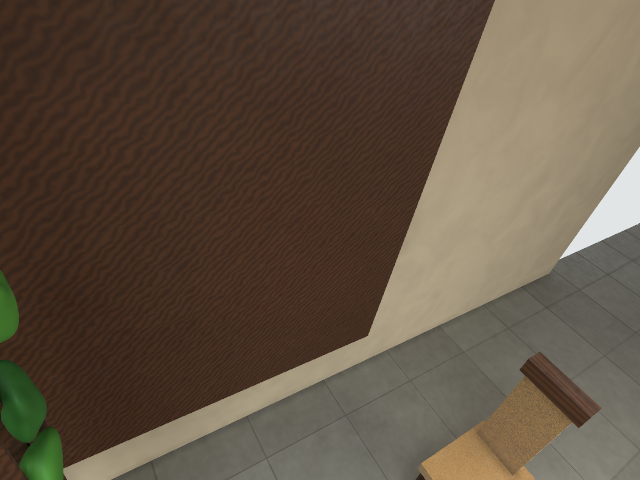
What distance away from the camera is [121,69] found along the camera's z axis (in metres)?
1.011

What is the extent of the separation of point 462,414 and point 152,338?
7.573 feet

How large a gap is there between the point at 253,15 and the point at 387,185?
96.8 centimetres

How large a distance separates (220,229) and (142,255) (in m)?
0.276

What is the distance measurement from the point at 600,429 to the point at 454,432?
46.06 inches

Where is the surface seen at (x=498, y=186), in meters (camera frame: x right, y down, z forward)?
(1.118, -0.335, 2.582)

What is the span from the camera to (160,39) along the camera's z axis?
101.5 cm

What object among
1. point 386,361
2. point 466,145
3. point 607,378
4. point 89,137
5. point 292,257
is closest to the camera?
point 89,137

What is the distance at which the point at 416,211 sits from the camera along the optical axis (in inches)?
88.85

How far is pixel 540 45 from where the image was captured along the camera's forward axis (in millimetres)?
1933

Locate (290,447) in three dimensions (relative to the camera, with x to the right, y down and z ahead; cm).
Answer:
(-18.6, 130.6, 259.5)

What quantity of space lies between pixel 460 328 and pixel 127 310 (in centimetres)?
290.2

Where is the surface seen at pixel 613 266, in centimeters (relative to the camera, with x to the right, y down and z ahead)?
(336.6, 30.4, 472.8)

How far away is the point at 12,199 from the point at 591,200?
4157 millimetres

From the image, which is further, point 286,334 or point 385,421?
point 385,421

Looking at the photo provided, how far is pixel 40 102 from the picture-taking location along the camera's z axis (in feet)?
3.163

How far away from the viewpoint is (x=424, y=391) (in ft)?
10.046

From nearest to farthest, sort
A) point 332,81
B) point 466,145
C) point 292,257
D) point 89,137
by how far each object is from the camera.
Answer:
point 89,137, point 332,81, point 292,257, point 466,145

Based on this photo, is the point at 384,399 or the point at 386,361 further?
the point at 386,361

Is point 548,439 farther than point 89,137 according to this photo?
Yes

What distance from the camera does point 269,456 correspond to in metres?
2.533

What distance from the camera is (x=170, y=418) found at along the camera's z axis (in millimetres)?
2105

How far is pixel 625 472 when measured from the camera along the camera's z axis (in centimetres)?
282.9
